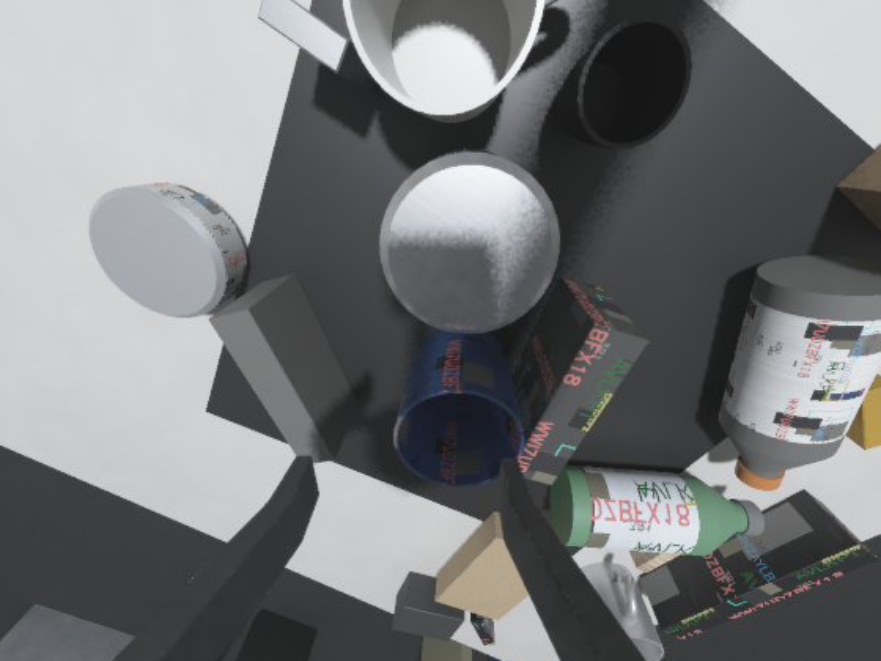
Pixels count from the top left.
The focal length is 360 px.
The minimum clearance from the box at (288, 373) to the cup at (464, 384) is 2.4 in.
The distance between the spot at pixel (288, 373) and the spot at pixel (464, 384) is 4.6 in.
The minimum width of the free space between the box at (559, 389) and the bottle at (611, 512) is 2.2 in.
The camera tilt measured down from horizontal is 63 deg.
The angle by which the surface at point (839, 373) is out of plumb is 79 deg.
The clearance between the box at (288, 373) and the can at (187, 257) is 0.4 in.
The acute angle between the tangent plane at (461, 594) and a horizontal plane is 0 deg.
